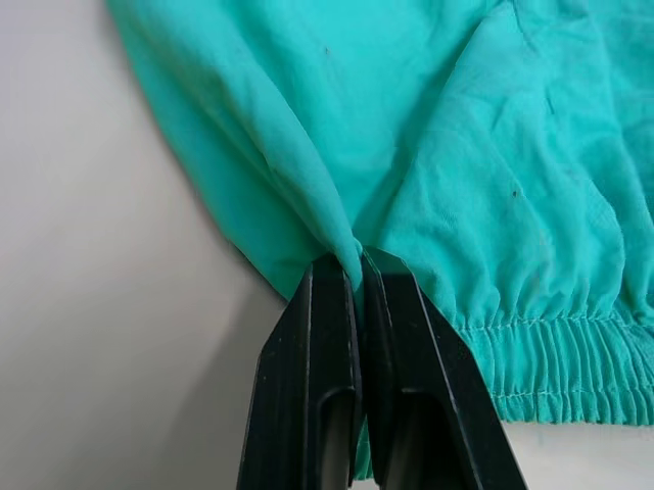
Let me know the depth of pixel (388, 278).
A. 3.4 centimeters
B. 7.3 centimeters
B.
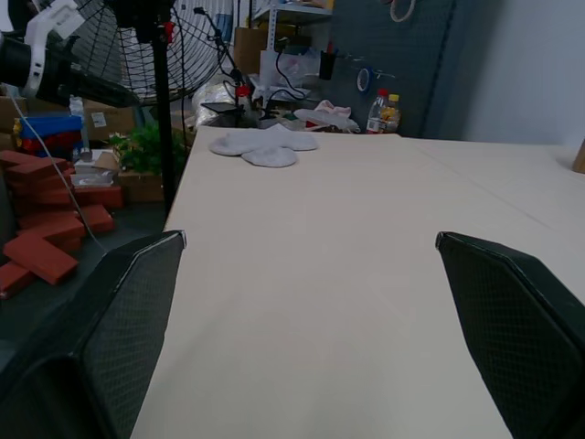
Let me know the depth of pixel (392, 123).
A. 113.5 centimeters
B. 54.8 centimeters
A.
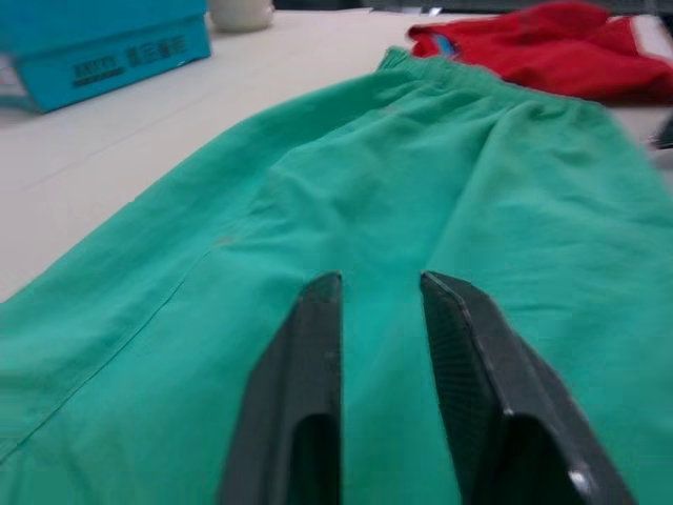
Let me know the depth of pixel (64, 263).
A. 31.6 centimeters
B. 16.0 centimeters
B.
